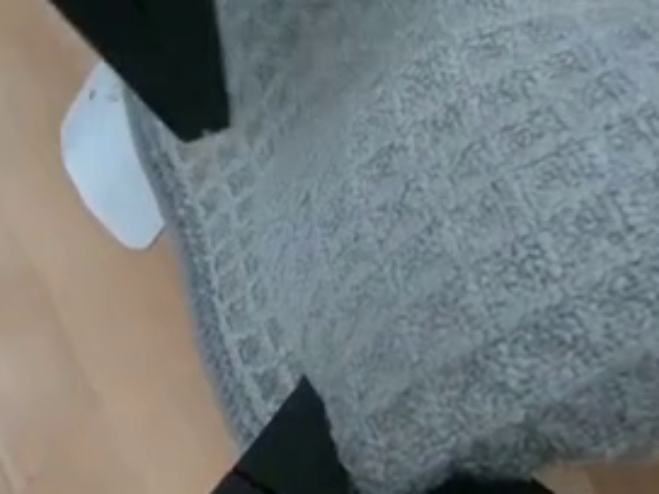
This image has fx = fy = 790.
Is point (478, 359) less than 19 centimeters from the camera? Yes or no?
yes
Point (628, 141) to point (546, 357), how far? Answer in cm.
That's roughly 2.3 centimeters.
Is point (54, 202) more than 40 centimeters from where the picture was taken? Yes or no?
no
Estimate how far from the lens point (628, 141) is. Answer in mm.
Roughly 79 millimeters.
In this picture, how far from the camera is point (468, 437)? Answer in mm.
Its depth is about 74 millimeters.
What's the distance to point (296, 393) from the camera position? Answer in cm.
I'd say 9.6 centimeters.
